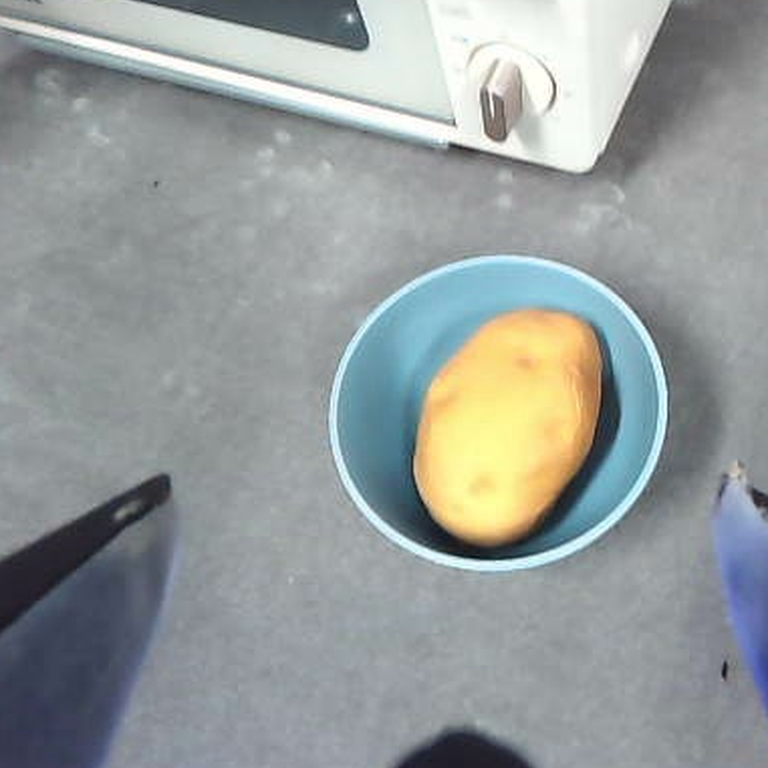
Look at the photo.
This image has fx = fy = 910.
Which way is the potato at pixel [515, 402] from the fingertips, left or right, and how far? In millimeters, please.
Just about 24 mm right.
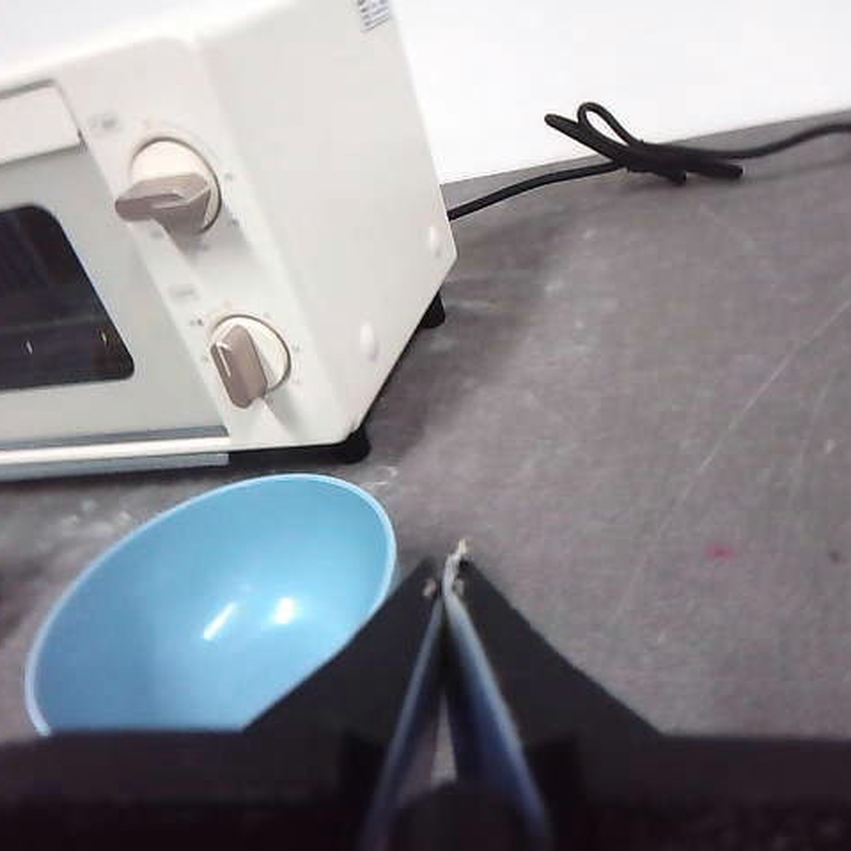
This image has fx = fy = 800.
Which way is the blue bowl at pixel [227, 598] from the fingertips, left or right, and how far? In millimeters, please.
Just about 85 mm left.
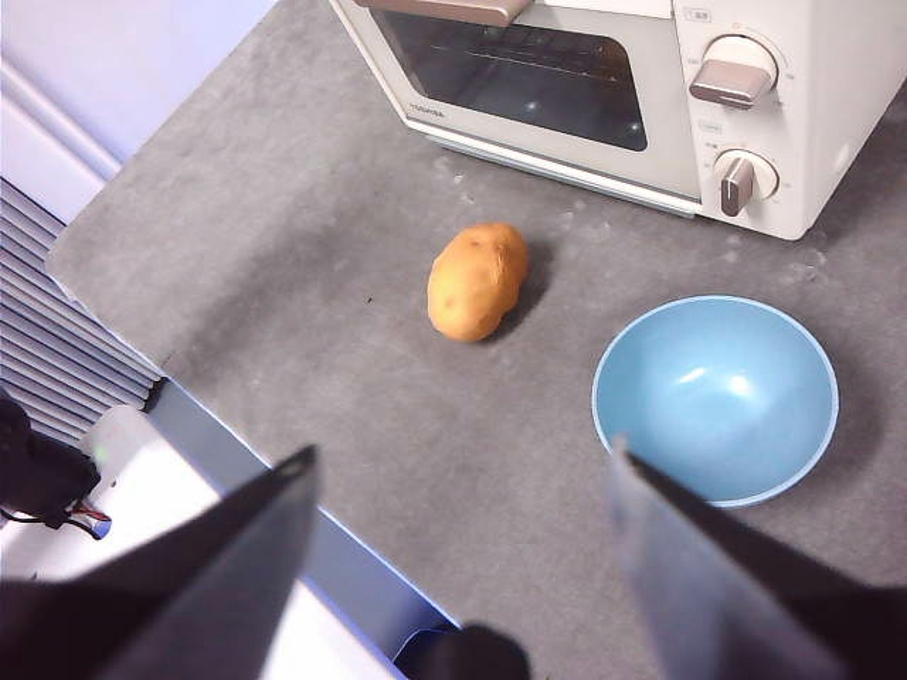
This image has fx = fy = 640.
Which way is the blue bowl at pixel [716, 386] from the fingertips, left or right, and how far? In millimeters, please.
Just about 153 mm right.
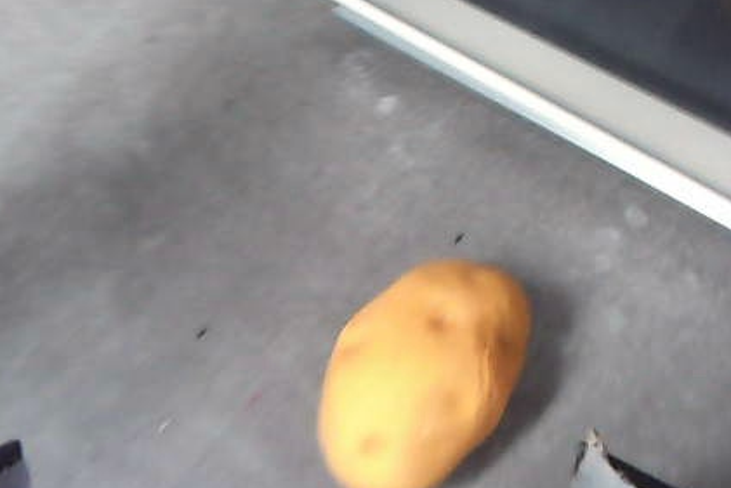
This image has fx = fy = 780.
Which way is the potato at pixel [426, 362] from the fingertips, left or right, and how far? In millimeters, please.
Just about 41 mm right.
